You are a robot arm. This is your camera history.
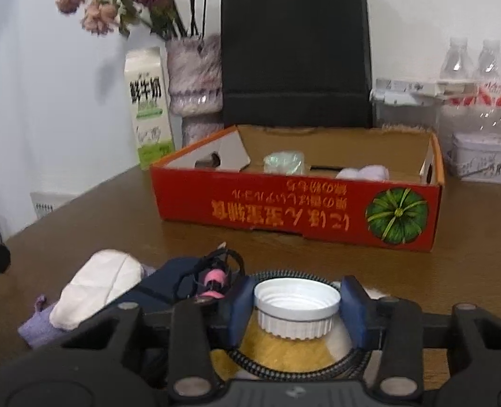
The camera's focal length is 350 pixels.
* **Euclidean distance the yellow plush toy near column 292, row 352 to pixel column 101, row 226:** 37.1 centimetres
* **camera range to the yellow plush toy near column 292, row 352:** 14.8 centimetres
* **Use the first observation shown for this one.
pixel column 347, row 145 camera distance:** 51.9 centimetres
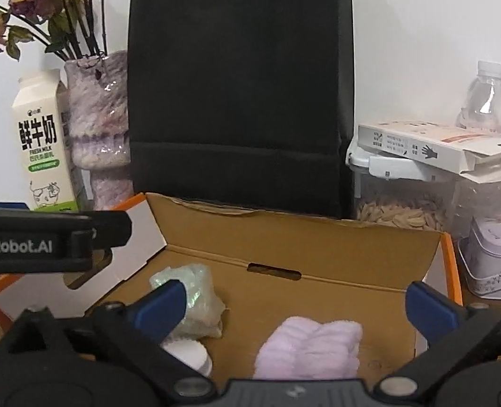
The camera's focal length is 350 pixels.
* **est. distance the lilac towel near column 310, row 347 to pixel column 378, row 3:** 36.7 centimetres
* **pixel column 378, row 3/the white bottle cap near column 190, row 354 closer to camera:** the white bottle cap near column 190, row 354
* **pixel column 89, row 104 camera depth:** 39.4 centimetres
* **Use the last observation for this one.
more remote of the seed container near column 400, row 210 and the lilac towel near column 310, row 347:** the seed container
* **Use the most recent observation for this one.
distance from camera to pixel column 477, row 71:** 32.2 centimetres
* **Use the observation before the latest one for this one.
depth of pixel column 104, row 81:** 84.7 centimetres
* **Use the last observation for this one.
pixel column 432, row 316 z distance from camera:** 9.6 centimetres
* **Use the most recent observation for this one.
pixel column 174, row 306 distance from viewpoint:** 11.7 centimetres
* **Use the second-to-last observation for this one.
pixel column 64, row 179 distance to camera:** 107.6 centimetres
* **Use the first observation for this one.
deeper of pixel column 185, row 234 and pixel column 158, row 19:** pixel column 158, row 19
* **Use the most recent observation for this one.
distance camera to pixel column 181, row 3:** 32.4 centimetres
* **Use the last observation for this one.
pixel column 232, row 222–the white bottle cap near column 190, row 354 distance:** 15.2 centimetres
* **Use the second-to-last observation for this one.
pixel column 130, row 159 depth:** 90.5 centimetres
